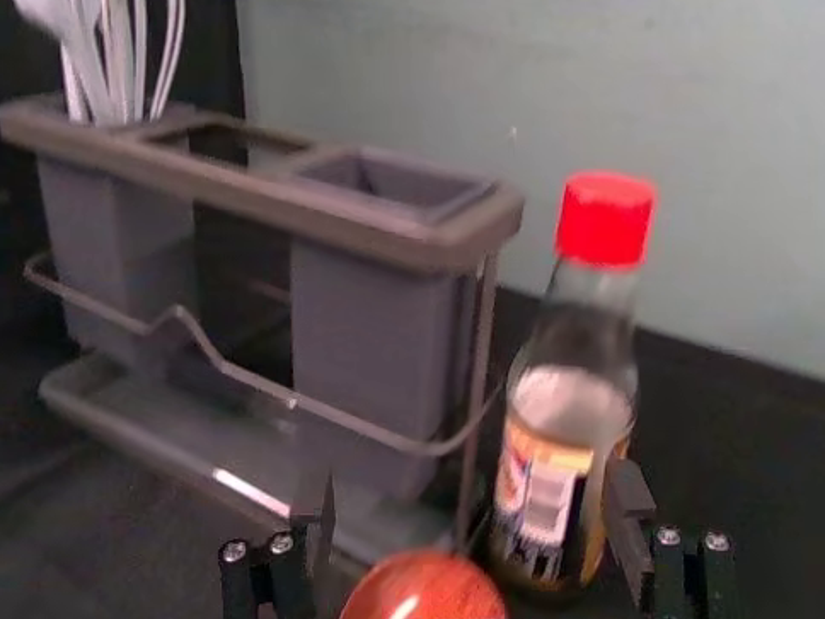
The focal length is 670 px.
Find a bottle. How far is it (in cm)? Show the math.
Pixel: (571, 386)
Opposite edges: (508, 376), (637, 391)
Apparent span = √((637 − 508)² + (391 − 376)²) = 130 px
Actual span ≈ 4.6 cm
Distance = focal length × actual span ÷ apparent span = 670 × 4.6 ÷ 130 = 23.7 cm
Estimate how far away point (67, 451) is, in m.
0.328
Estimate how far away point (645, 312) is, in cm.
80.2
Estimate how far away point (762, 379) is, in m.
0.425
